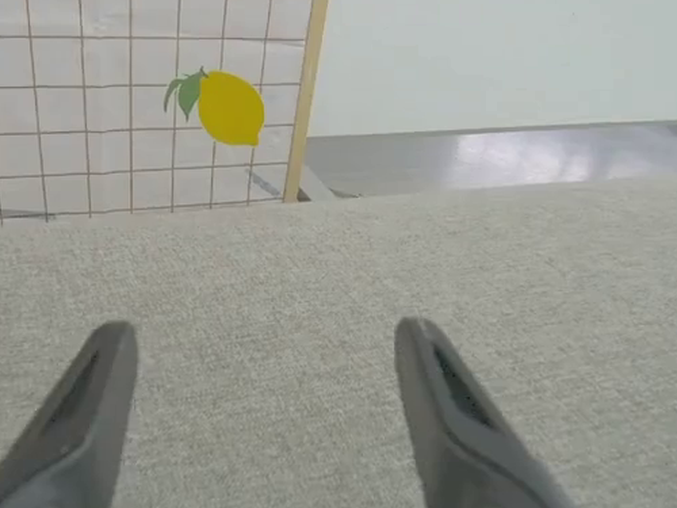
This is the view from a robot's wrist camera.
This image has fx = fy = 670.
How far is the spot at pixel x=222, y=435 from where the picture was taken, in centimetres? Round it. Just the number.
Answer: 15
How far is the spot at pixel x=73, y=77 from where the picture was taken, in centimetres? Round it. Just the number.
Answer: 67
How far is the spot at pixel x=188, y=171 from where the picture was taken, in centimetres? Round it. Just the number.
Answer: 79
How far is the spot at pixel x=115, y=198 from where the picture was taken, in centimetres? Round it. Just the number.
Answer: 76
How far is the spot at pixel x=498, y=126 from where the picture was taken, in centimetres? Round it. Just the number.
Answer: 123
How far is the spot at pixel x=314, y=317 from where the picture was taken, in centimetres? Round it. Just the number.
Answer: 20
